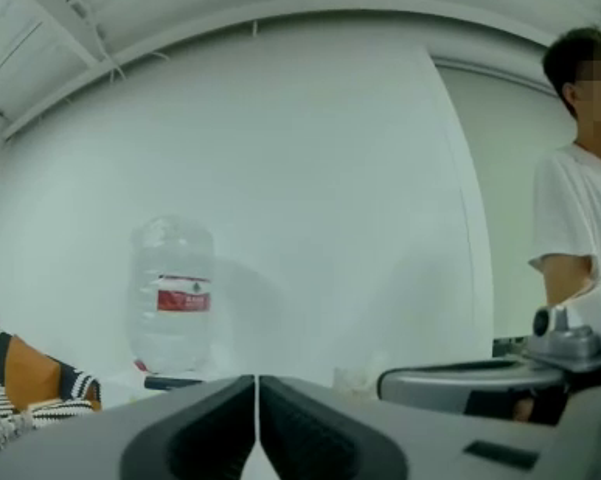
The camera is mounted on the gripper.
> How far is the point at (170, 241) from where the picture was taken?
Somewhere near 23.4 in.
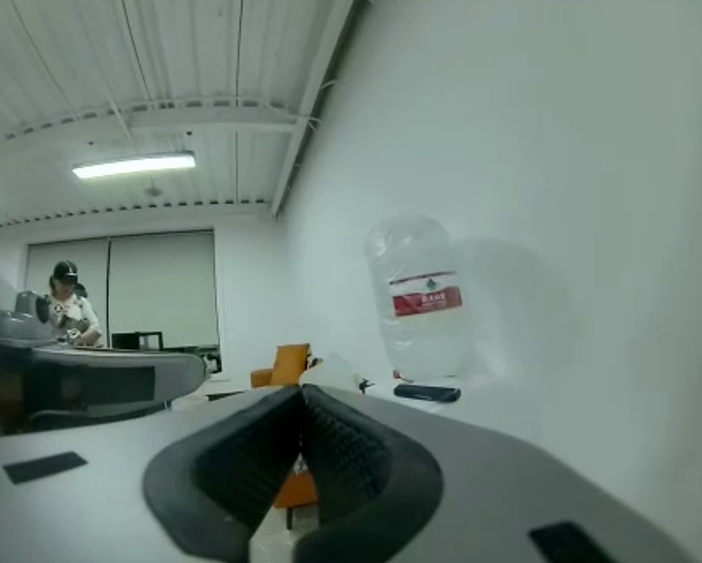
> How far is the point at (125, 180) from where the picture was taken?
Somewhere near 77.2 in.
